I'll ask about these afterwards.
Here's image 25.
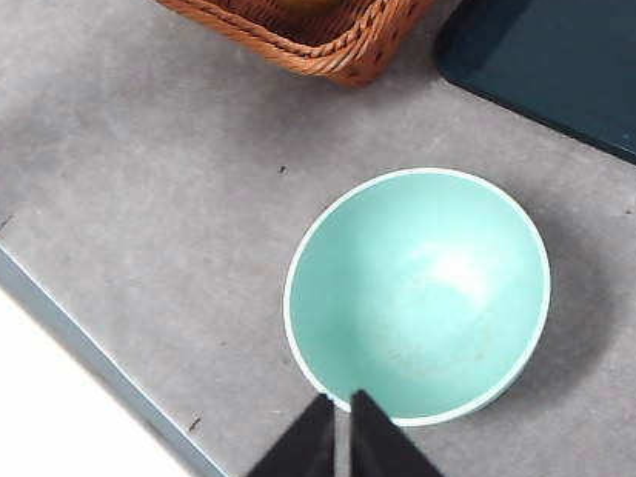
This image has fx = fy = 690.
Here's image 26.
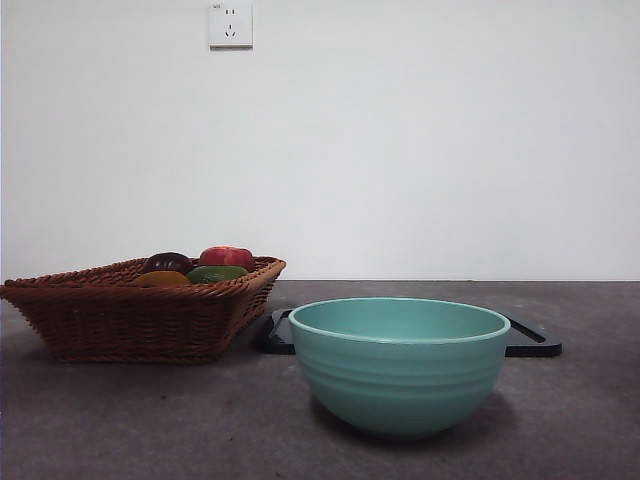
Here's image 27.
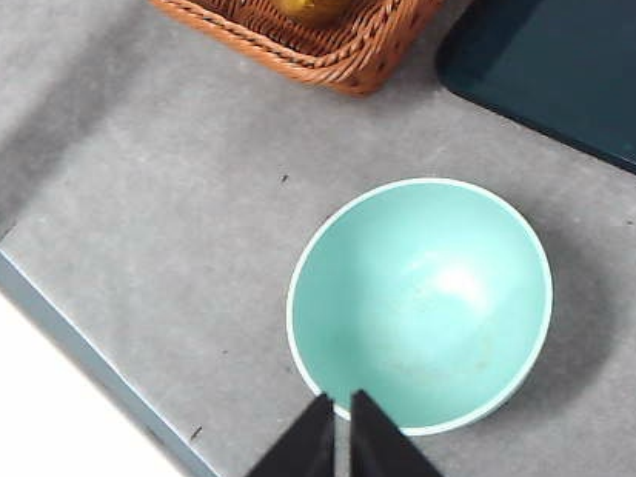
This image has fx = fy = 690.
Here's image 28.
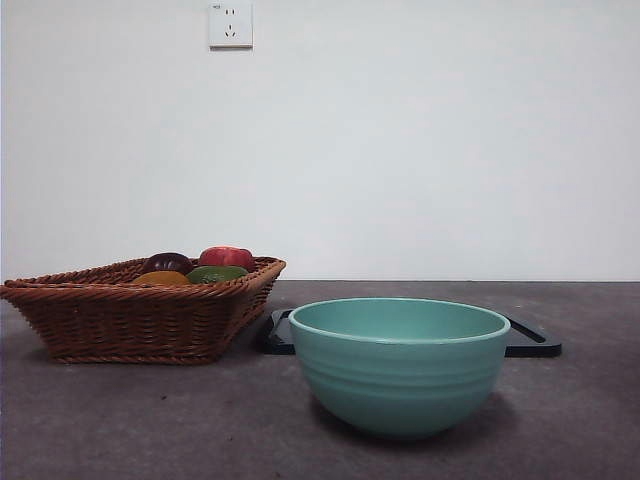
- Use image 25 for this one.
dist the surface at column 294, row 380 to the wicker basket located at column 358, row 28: 18.9 cm
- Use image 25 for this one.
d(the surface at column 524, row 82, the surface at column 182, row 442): 27.3 cm
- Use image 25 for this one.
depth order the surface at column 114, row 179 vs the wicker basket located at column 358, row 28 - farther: the surface at column 114, row 179
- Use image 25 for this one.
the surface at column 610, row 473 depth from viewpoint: 29.3 cm
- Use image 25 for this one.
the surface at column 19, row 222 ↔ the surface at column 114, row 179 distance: 7.7 cm
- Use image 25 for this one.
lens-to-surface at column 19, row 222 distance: 48.9 cm
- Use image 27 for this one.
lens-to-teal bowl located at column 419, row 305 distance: 35.8 cm
